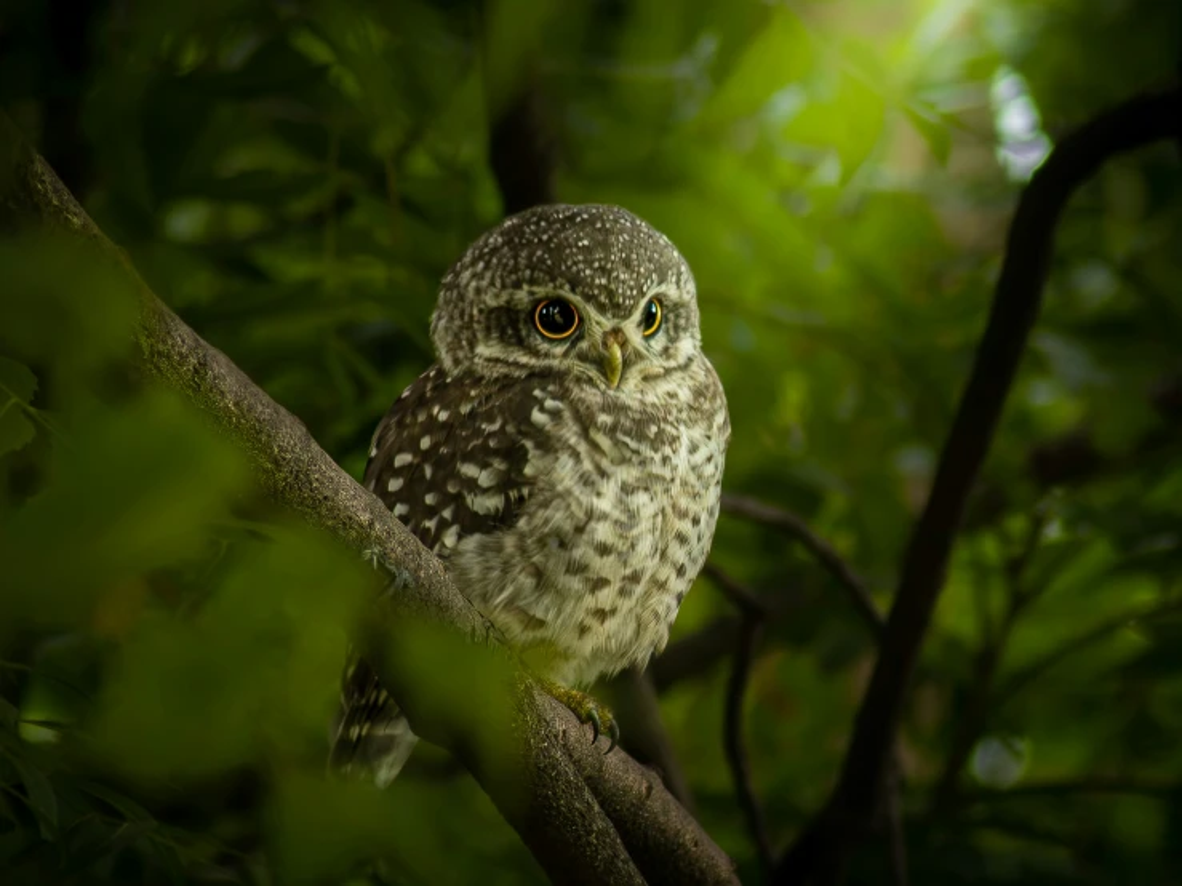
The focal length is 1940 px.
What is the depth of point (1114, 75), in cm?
69.5
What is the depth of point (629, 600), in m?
0.561
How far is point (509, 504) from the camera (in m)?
0.550
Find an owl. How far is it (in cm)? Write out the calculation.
Position in the image: (554, 454)
Edge pixels: (386, 781), (621, 210)
Size in pixels = sqrt((621 - 386)^2 + (781 - 210)^2) = 617 px
Physical size ≈ 17.8 cm
Distance from the camera = focal length * physical size / size in pixels = 1940 * 17.8 / 617 = 56.0 cm
